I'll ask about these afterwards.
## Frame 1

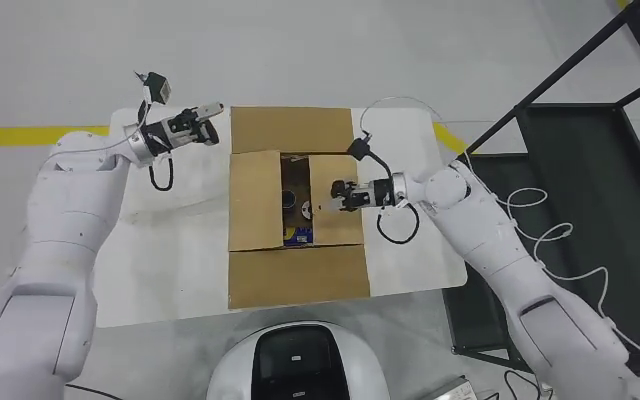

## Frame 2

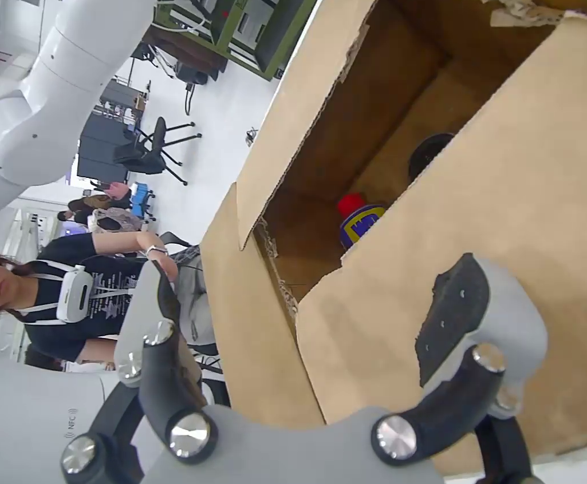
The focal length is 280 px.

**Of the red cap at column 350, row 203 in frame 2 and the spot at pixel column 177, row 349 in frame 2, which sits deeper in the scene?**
red cap at column 350, row 203 in frame 2

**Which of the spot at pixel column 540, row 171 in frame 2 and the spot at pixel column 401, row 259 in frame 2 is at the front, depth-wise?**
spot at pixel column 540, row 171 in frame 2

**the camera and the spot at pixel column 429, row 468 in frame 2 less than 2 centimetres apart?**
No.

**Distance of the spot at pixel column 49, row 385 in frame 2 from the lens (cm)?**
37.3

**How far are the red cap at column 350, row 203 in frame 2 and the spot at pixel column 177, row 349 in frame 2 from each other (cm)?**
27.3

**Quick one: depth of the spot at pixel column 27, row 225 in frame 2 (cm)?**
452.2

